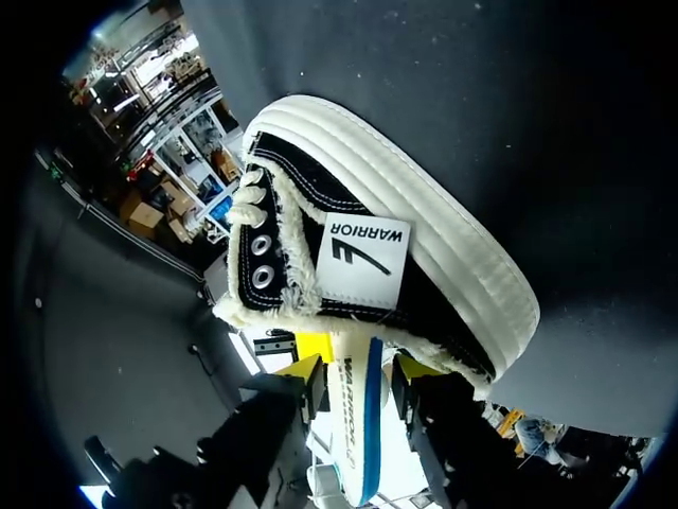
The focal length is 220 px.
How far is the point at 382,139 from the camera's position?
0.093 metres

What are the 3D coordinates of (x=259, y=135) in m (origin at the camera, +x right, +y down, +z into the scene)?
(-0.063, -0.089, 0.118)

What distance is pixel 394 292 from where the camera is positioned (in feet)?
0.255

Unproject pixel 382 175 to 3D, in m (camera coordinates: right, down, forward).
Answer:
(0.012, -0.039, 0.086)

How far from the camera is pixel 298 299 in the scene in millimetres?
82

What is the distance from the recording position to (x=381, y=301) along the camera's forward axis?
0.258 ft

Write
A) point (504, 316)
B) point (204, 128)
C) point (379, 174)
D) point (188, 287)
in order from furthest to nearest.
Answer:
1. point (188, 287)
2. point (204, 128)
3. point (379, 174)
4. point (504, 316)

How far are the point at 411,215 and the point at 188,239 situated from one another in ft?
11.080

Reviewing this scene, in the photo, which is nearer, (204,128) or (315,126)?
(315,126)

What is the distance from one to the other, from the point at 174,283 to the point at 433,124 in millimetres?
4217

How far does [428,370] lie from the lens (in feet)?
0.254

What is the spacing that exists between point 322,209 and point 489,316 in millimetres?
80

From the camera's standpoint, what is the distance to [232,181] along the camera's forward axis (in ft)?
8.098

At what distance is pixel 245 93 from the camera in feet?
0.645

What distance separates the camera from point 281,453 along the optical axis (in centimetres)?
4.6

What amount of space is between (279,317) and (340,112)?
0.106 m

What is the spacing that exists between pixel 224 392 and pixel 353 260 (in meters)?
3.996

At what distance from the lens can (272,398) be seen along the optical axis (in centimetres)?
6.6

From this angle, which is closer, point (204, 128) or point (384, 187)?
point (384, 187)

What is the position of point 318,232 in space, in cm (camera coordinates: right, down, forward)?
(-1.5, -1.6, 9.3)

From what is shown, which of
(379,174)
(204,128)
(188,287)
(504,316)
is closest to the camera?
(504,316)

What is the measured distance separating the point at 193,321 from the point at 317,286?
4.387m

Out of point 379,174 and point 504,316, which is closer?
point 504,316
